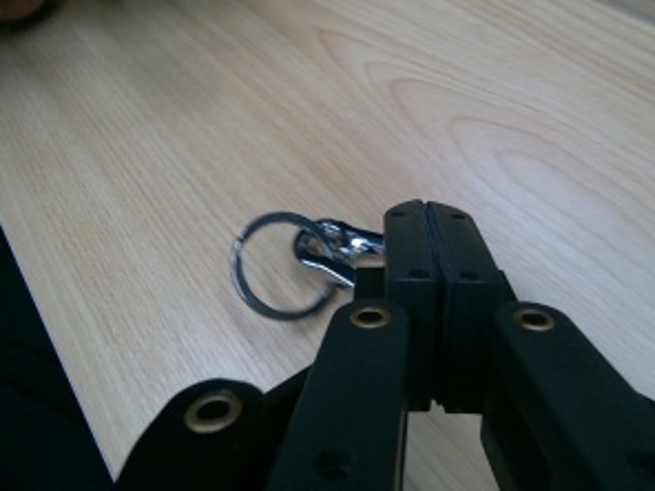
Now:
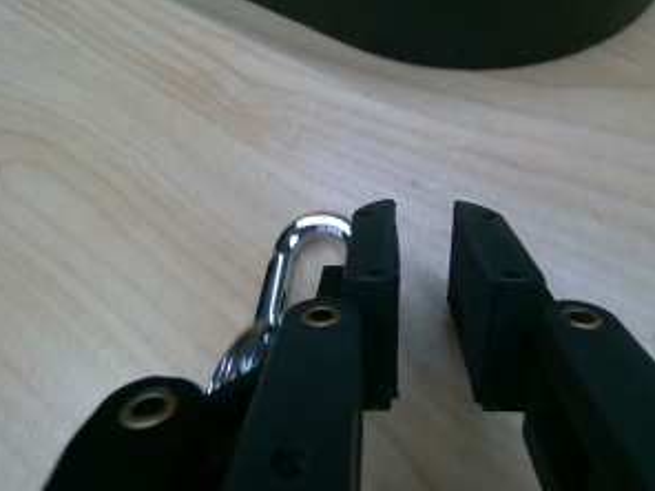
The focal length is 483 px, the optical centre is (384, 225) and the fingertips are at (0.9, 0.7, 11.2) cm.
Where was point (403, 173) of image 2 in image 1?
out of view
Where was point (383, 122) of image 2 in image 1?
out of view
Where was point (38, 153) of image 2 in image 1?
[537, 149]
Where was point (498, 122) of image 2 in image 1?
out of view
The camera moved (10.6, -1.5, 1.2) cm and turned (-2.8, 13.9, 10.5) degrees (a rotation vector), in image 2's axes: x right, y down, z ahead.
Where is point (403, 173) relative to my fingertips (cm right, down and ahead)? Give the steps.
In image 1: out of view, so can't triangulate
Estimated depth ≈ 13.1 cm
Right of the camera = (x − centre x) × depth ÷ focal length = (403 − 384) × 13.1 ÷ 483 = 0.5 cm
Down from the camera = (y − centre y) × depth ÷ focal length = (173 − 225) × 13.1 ÷ 483 = -1.4 cm
Offset = (right, down, depth) − fingertips = (0.5, -1.4, 13.1) − (0.9, 0.7, 11.2) = (-0.4, -2.1, 1.9) cm
Would the fingertips close on that exact spot? no
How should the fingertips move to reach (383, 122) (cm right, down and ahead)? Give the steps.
In image 1: out of view, so can't triangulate
Estimated depth ≈ 14.0 cm
Right of the camera = (x − centre x) × depth ÷ focal length = (383 − 384) × 14.0 ÷ 483 = 0.0 cm
Down from the camera = (y − centre y) × depth ÷ focal length = (122 − 225) × 14.0 ÷ 483 = -3.0 cm
Offset = (right, down, depth) − fingertips = (0.0, -3.0, 14.0) − (0.9, 0.7, 11.2) = (-0.9, -3.7, 2.8) cm
Would the fingertips close on that exact spot? no
